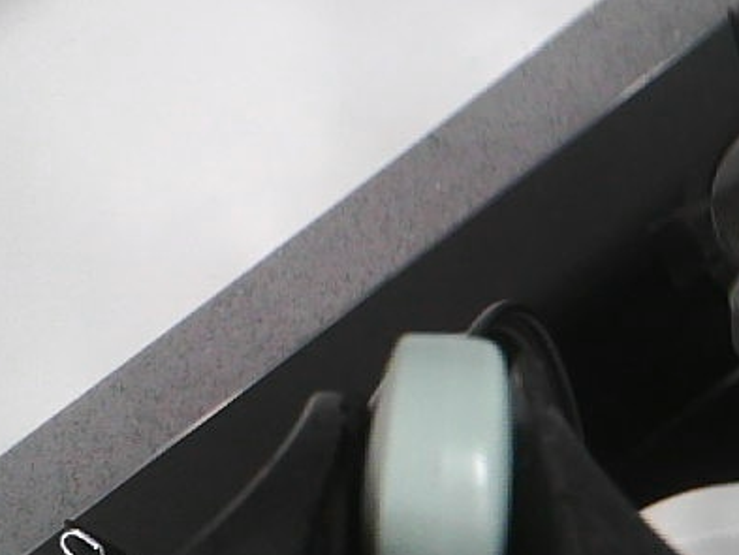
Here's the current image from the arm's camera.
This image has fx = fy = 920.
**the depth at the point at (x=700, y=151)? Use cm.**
Its depth is about 53.6 cm.

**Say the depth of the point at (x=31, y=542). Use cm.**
Close to 61.5 cm.

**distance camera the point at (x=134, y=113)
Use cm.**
I'd say 57.0 cm.

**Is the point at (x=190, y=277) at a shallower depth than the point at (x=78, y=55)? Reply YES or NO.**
NO

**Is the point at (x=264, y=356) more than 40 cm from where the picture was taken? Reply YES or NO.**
YES

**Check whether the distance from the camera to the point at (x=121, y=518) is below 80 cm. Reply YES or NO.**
YES

